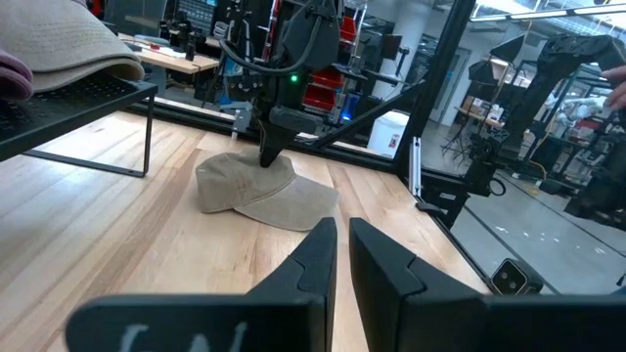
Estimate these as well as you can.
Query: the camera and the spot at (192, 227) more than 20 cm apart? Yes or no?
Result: Yes
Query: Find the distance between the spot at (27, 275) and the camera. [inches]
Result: ~10.5 in
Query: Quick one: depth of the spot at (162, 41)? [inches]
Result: ~98.5 in
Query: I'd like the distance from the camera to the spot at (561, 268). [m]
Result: ~2.753 m
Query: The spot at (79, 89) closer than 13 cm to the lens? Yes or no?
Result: No
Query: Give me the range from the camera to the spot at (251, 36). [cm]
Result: ~376.3 cm
